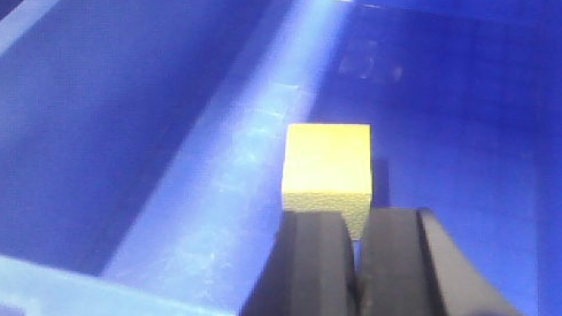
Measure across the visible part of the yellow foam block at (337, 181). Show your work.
Physical span ≈ 5.7 cm
Edge pixels: (282, 181), (372, 181)
Span in the image = 372 - 282 = 90 px
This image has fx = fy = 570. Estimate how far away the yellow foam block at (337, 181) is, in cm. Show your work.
Depth = focal length × physical span / span in the image = 570 × 5.7 / 90 = 36.1 cm
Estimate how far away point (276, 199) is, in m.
0.410
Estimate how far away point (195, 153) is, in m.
0.448
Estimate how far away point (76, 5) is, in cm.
33.3
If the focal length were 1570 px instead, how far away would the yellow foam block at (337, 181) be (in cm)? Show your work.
Depth = focal length × physical span / span in the image = 1570 × 5.7 / 90 = 99.4 cm
